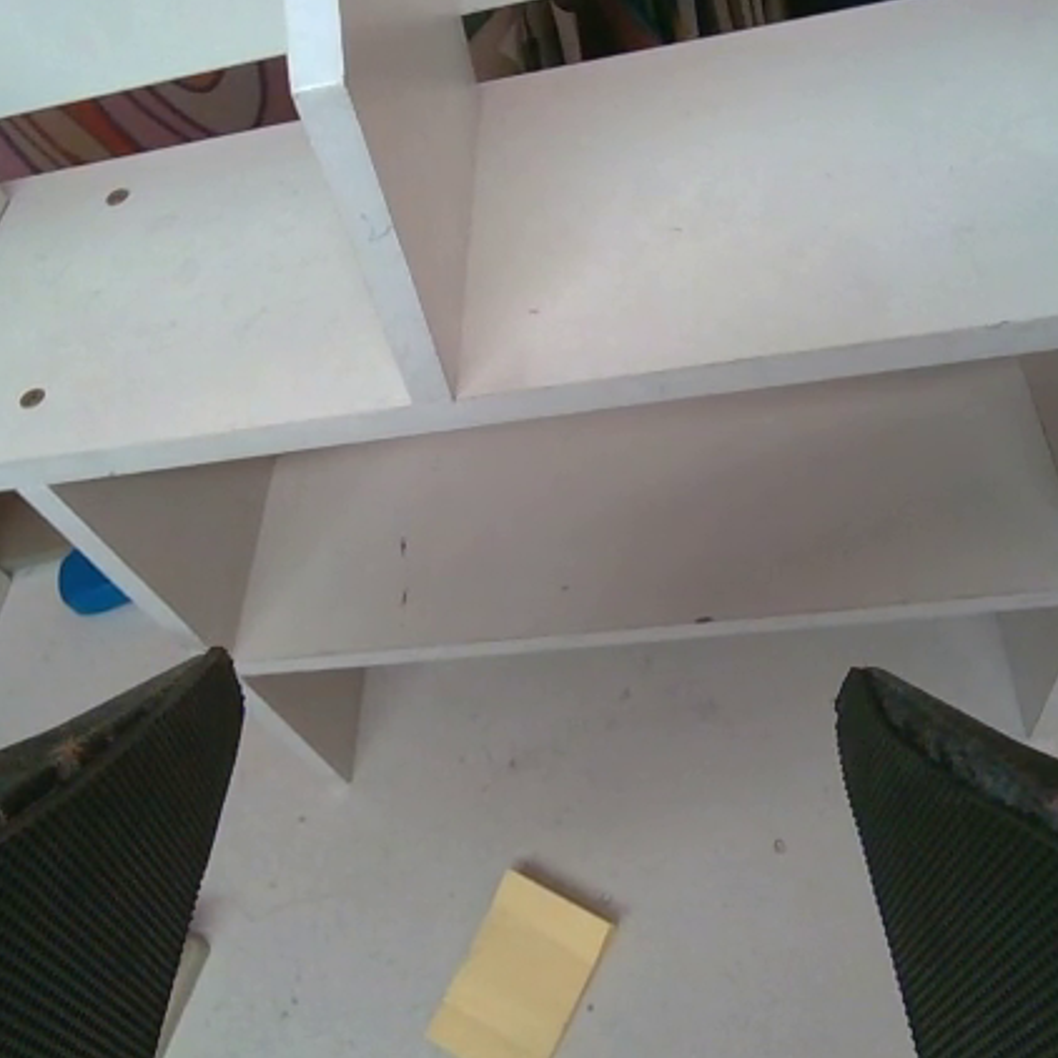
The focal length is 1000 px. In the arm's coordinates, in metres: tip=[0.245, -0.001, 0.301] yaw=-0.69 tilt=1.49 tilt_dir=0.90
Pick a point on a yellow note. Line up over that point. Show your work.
Yellow note: pixel (515, 994)
Spot straight below the gripper: (715, 1040)
Gap right in the picture ~ -0.080 m
Gap up in the picture ~ 0.018 m
Picture right, in the arm's axes = (cos(yaw), sin(yaw)) = (cos(-0.69), sin(-0.69)) = (0.771, -0.637)
Picture up, in the arm's axes = (-sin(yaw), cos(yaw)) = (0.637, 0.771)
Move = gap right * picture right + gap up * picture up = -0.080 * (0.771, -0.637) + 0.018 * (0.637, 0.771) = (-0.050, 0.065) m
Target = tip + move = (0.245, -0.001) + (-0.050, 0.065) = (0.195, 0.064) m
Distance to move = sqrt((-0.050)**2 + 0.065**2) = 0.082 m
Lined up before moving (within 0.02 m)? 0.082 >= 0.02, so no
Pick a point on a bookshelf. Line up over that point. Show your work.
Bookshelf: pixel (833, 319)
Spot straight below the gripper: (715, 1040)
Gap right in the picture ~ 0.060 m
Gap up in the picture ~ 0.119 m
Picture right, in the arm's axes = (cos(yaw), sin(yaw)) = (cos(-0.69), sin(-0.69)) = (0.771, -0.637)
Picture up, in the arm's axes = (-sin(yaw), cos(yaw)) = (0.637, 0.771)
Move = gap right * picture right + gap up * picture up = 0.060 * (0.771, -0.637) + 0.119 * (0.637, 0.771) = (0.122, 0.054) m
Target = tip + move = (0.245, -0.001) + (0.122, 0.054) = (0.367, 0.053) m
Distance to move = sqrt(0.122**2 + 0.054**2) = 0.133 m
Lined up before moving (within 0.02 m)? 0.133 >= 0.02, so no
